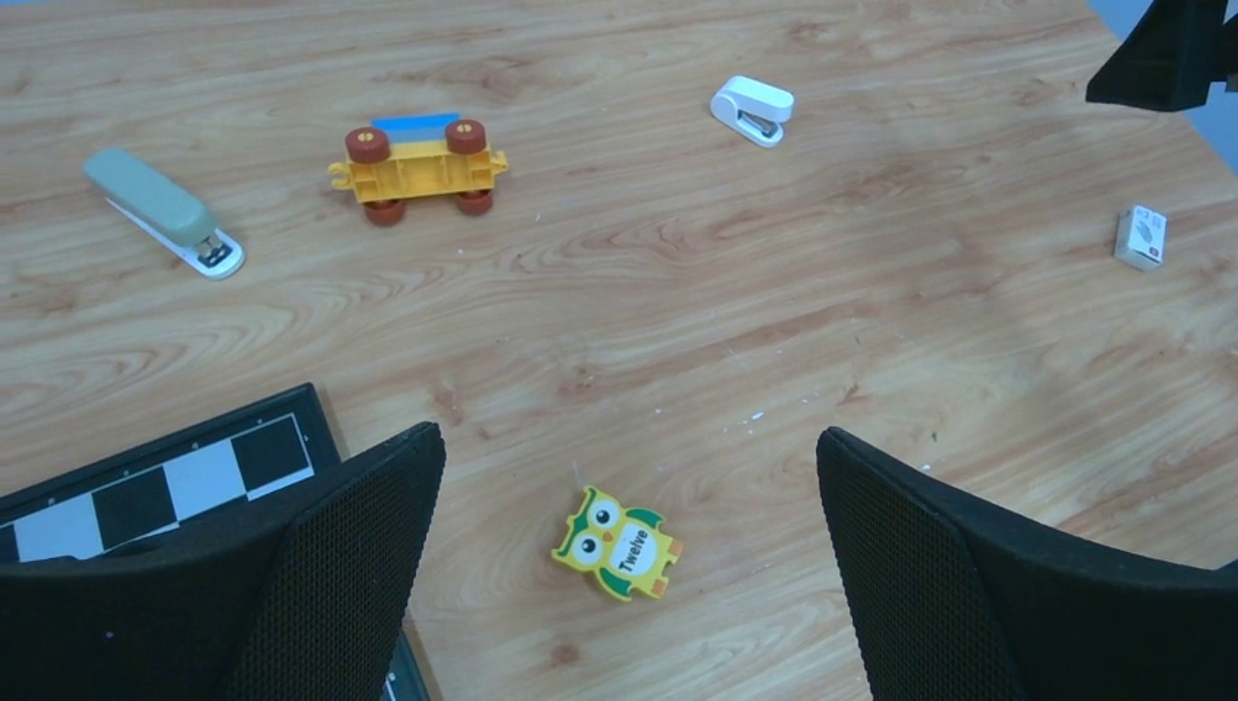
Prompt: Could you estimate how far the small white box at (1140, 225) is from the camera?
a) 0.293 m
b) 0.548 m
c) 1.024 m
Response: b

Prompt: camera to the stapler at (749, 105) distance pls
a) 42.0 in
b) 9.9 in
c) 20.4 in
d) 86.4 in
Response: c

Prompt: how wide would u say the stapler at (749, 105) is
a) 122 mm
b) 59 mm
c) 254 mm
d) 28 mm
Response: b

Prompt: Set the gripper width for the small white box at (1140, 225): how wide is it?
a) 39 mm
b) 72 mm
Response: a

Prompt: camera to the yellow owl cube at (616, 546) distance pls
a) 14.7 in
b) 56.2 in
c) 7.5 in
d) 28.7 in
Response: a

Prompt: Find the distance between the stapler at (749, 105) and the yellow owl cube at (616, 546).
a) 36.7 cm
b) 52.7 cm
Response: a

